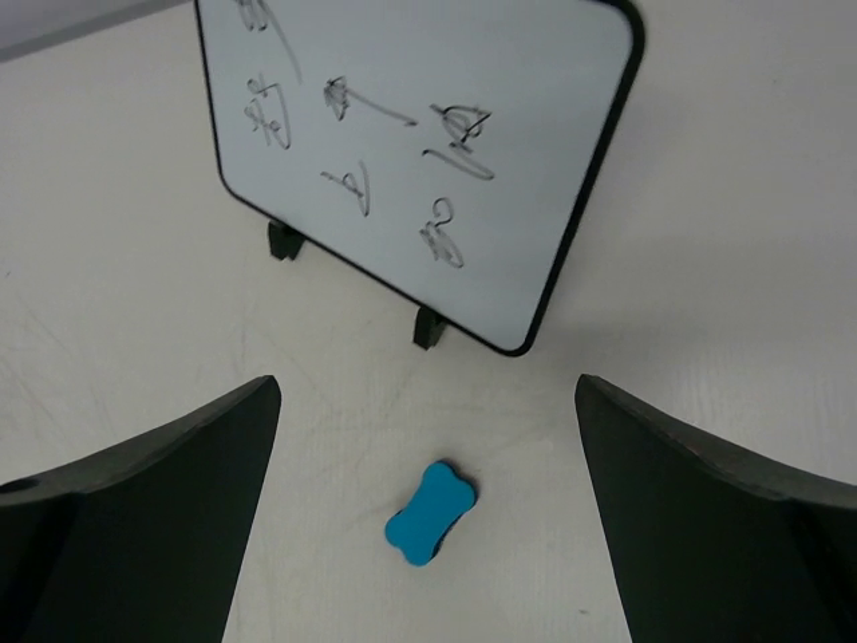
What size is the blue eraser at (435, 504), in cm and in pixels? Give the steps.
Physical span ≈ 6.9 cm
Opposite edges: (401, 549), (459, 475)
Span in pixels = √((459 - 401)² + (549 - 475)²) = 94 px
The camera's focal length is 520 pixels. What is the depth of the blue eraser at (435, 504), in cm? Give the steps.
Depth = focal length · physical span / span in pixels = 520 · 6.9 / 94 = 38.2 cm
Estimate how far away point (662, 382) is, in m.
0.334
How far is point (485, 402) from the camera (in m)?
0.375
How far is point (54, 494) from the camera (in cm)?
6.8
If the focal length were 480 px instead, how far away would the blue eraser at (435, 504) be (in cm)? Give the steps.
Depth = focal length · physical span / span in pixels = 480 · 6.9 / 94 = 35.2 cm
